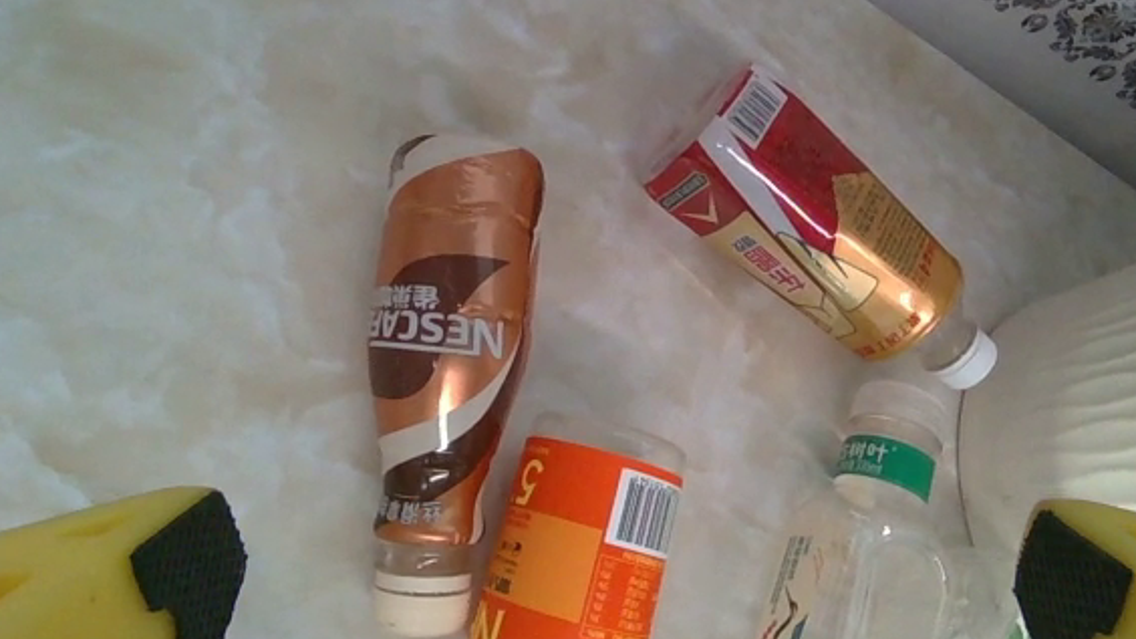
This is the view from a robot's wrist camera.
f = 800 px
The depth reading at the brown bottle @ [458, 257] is 26 centimetres.
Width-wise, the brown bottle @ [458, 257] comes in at 5 centimetres.
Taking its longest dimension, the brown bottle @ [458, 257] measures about 16 centimetres.
